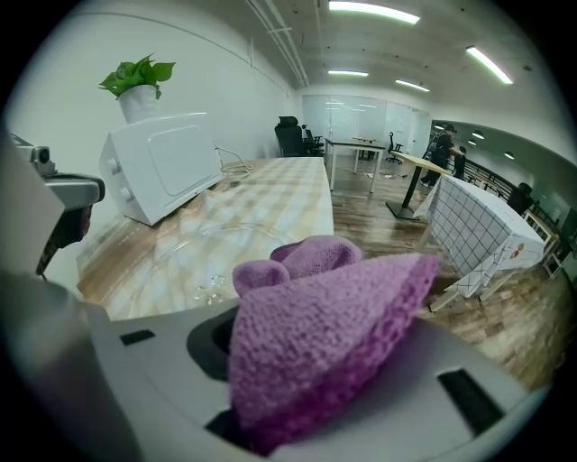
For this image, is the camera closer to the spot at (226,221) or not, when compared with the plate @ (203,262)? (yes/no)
No.
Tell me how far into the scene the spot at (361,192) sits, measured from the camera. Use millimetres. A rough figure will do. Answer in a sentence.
The spot at (361,192) sits about 2031 mm away.
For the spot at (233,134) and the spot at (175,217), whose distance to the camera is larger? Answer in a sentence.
The spot at (233,134) lies farther out.
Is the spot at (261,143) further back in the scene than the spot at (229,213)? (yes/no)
Yes.
